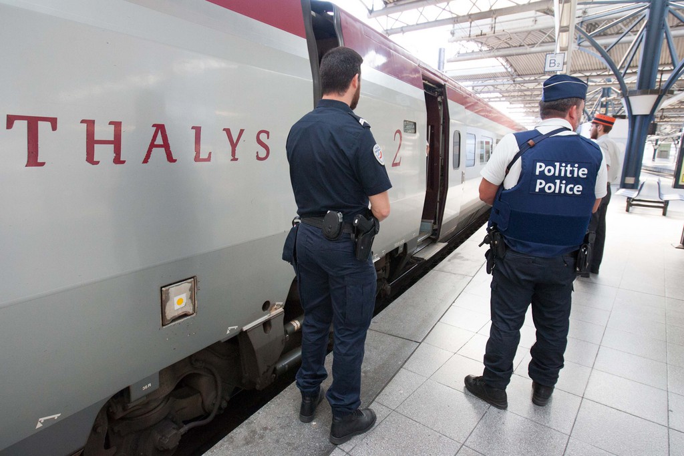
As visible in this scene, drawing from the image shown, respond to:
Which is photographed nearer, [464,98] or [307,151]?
[307,151]

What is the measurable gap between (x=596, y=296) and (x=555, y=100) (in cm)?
302

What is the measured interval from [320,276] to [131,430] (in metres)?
1.22

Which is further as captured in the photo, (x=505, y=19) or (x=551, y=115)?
(x=505, y=19)

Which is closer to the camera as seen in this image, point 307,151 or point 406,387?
point 307,151

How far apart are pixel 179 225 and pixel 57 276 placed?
485mm

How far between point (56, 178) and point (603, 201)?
4986mm

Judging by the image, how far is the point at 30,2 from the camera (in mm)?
1238

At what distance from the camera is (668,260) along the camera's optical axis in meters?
5.73

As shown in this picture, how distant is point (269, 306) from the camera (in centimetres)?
241

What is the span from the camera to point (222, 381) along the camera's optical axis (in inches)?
96.6

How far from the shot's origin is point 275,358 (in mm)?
2502

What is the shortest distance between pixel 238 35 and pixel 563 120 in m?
1.80

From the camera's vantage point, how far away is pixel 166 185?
5.42 feet

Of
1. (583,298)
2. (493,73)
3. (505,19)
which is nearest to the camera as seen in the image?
(583,298)

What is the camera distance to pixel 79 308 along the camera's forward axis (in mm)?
1451

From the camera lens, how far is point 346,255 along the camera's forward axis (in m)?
1.95

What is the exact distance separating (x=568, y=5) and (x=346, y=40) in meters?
4.58

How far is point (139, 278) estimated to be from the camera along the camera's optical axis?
63.8 inches

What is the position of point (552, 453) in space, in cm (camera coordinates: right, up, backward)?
(111, -119, -212)

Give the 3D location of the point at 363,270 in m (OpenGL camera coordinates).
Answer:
(0.11, -0.22, -2.02)

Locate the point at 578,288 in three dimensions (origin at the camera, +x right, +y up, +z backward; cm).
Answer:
(271, -70, -460)

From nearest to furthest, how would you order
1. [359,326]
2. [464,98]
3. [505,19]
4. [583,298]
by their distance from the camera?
1. [359,326]
2. [583,298]
3. [464,98]
4. [505,19]
